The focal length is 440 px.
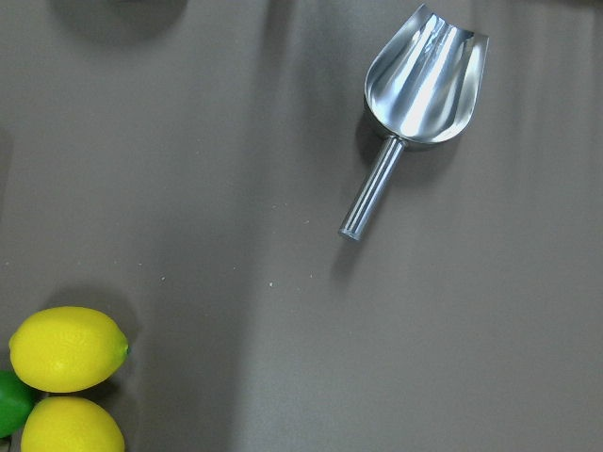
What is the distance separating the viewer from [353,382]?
0.391m

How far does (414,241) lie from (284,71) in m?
0.203

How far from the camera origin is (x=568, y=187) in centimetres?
41.1

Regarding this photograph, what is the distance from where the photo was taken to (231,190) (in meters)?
0.405

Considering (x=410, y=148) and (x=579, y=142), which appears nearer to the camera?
(x=410, y=148)

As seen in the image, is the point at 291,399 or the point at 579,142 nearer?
the point at 291,399

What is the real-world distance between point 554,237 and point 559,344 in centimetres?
9.8

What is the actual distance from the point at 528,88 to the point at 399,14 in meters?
0.143

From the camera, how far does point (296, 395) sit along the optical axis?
38.9 centimetres

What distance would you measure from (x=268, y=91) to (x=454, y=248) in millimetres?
228

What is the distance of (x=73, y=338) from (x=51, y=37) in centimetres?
28.6

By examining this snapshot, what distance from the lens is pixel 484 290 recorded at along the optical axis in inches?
15.77

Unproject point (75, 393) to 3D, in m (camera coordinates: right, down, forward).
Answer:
(-0.201, 0.150, 0.386)

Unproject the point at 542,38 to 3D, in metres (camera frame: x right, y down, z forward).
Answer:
(0.234, -0.182, 0.424)

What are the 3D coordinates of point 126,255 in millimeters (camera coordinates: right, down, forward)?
(-160, 28, 397)

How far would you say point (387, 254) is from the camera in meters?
0.402

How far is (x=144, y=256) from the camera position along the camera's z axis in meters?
0.398

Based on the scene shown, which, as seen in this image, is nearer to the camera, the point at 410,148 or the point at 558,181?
the point at 410,148

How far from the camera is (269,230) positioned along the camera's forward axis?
402mm

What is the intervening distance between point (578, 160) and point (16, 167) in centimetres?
52.7

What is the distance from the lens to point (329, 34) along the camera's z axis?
42.1 centimetres
